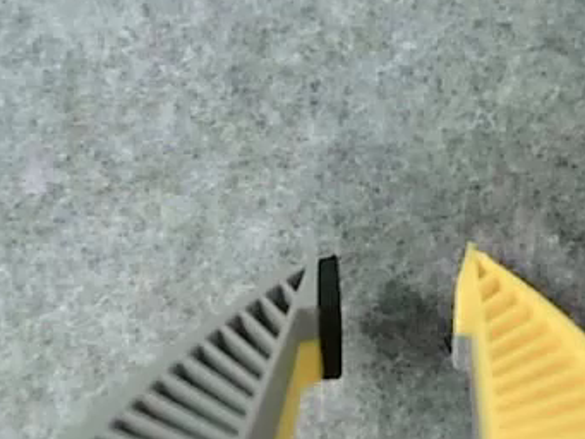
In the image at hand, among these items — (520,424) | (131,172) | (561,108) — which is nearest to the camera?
(520,424)

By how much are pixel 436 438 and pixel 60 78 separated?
92mm

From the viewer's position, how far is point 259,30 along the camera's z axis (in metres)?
0.135

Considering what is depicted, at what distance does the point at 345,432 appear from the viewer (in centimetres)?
13.4

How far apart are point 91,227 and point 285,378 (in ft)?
0.191

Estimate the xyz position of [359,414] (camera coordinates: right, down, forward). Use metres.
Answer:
(0.011, 0.032, 0.133)

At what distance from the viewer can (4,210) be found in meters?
0.150

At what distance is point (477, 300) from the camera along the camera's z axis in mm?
114

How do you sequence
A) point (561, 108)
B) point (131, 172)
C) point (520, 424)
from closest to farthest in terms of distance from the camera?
point (520, 424), point (561, 108), point (131, 172)

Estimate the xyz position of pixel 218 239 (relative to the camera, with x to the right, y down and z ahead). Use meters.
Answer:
(-0.013, 0.003, 0.139)

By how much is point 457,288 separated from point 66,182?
7.3cm

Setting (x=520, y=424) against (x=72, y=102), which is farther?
(x=72, y=102)

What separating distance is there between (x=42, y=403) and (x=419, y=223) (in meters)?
0.076

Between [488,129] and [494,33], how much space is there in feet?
0.052

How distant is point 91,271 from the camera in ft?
0.478

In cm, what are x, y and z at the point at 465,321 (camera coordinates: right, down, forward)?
(2.5, 1.5, 11.3)

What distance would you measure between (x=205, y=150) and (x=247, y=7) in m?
0.026

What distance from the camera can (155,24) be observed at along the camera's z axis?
5.52 inches

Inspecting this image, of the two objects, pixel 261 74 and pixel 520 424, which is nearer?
pixel 520 424

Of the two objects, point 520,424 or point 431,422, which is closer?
point 520,424

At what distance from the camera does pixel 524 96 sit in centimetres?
12.3

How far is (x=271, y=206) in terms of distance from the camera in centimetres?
13.6

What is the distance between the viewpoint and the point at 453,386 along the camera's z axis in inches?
5.05
